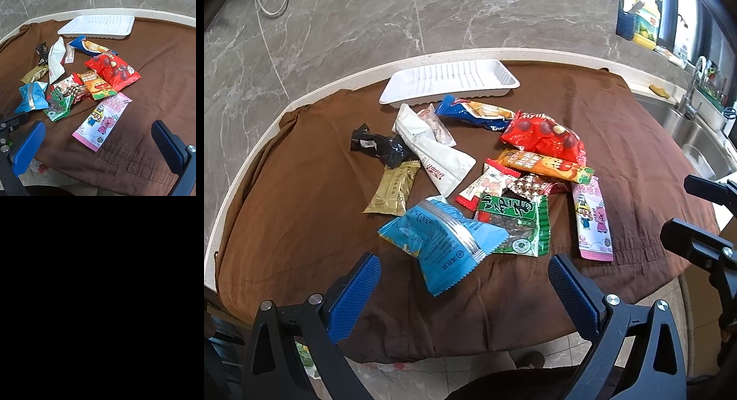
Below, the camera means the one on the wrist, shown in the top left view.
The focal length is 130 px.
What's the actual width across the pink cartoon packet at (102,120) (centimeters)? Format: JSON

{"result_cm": 4.6}

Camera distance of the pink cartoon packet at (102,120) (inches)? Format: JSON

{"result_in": 8.4}

